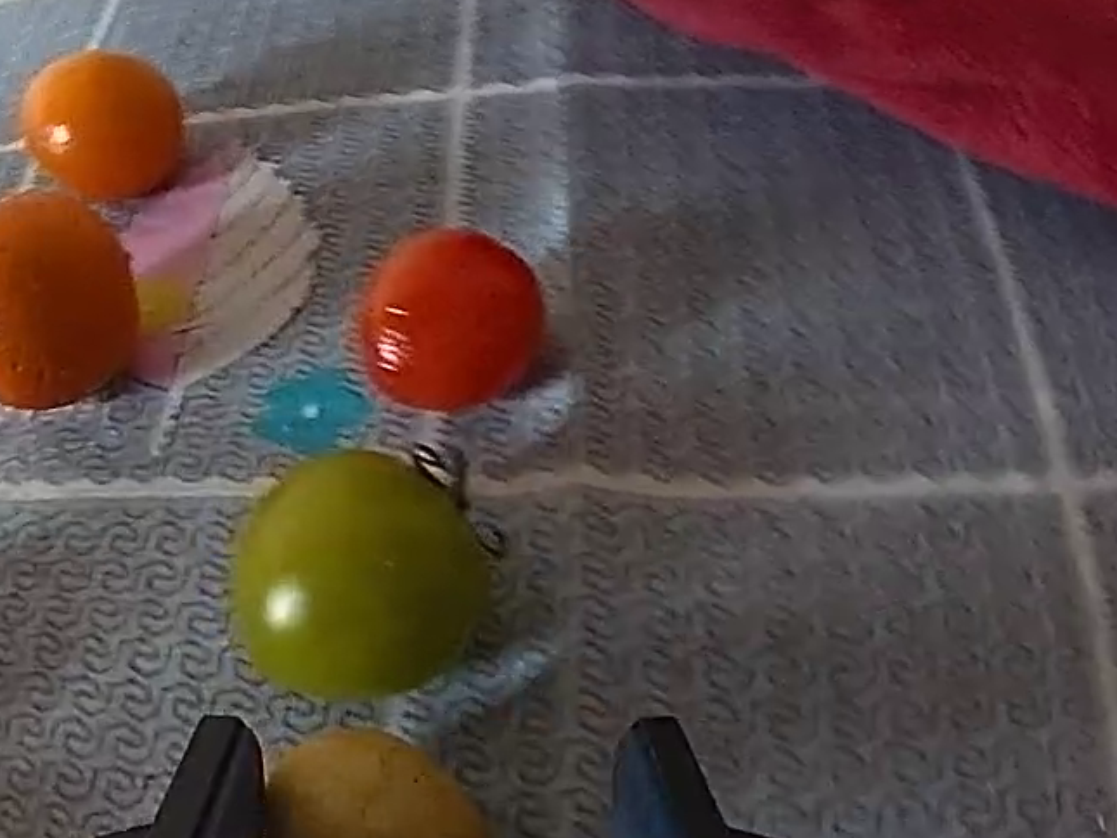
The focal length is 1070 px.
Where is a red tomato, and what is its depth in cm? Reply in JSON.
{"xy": [454, 310], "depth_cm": 16.3}
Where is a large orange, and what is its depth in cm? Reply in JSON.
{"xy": [40, 310], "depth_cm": 16.9}
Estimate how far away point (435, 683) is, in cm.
15.1
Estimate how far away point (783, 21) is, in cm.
17.9
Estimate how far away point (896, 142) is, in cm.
19.8
